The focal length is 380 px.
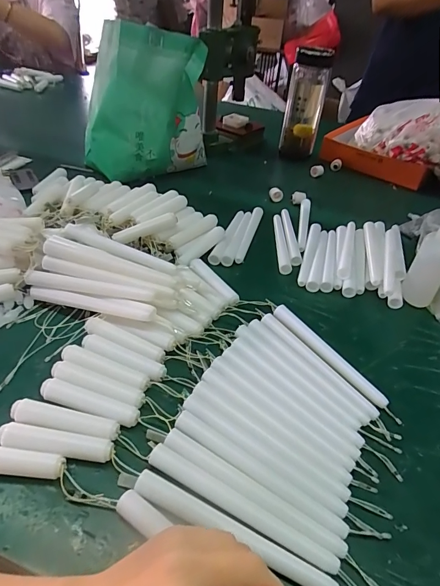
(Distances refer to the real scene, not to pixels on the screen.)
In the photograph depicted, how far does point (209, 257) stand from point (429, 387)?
30.3cm

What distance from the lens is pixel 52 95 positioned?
45.65 inches

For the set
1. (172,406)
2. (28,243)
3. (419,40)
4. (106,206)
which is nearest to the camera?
(172,406)

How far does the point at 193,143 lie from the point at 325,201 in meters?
0.27

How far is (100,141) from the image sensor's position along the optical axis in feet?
2.21

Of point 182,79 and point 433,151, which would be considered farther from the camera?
point 433,151

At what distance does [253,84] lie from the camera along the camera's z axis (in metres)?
1.88

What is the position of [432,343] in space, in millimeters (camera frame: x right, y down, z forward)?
(244, 58, 431)

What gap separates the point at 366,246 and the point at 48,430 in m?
0.47

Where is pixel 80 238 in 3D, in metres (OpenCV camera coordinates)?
(-0.173, -0.068, 0.465)

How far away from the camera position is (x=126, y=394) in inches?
13.31

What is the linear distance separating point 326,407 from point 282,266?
217 mm

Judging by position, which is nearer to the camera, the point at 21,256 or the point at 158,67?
the point at 21,256

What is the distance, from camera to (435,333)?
445mm

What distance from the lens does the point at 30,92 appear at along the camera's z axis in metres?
1.16

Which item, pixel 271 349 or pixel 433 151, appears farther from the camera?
pixel 433 151

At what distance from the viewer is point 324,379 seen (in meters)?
0.37

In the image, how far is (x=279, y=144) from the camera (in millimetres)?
862

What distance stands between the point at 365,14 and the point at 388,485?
2.02 metres

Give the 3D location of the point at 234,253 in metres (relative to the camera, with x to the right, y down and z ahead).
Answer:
(0.020, -0.055, 0.524)

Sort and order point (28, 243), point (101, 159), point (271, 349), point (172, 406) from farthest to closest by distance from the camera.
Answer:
point (101, 159)
point (28, 243)
point (271, 349)
point (172, 406)

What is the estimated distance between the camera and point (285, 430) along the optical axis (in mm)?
328

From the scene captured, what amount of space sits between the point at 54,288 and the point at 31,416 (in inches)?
6.33
